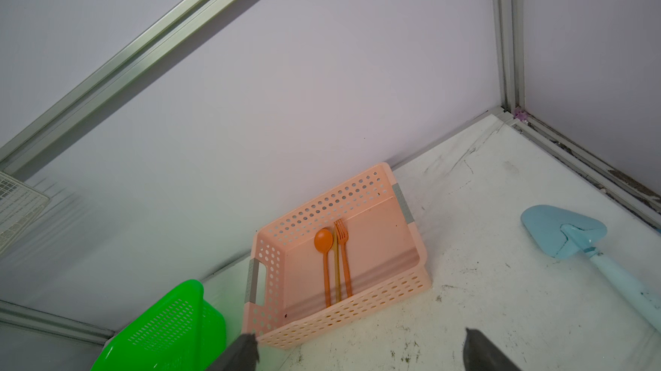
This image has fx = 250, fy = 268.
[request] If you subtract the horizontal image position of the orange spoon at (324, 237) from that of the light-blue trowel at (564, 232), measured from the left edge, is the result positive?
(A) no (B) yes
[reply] B
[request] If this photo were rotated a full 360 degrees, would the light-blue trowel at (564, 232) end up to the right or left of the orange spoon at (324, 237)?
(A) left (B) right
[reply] B
